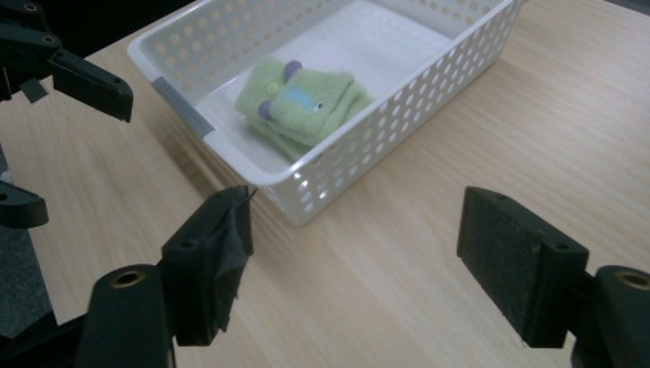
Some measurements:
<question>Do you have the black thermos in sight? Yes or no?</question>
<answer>no</answer>
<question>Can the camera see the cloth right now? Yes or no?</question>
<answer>yes</answer>
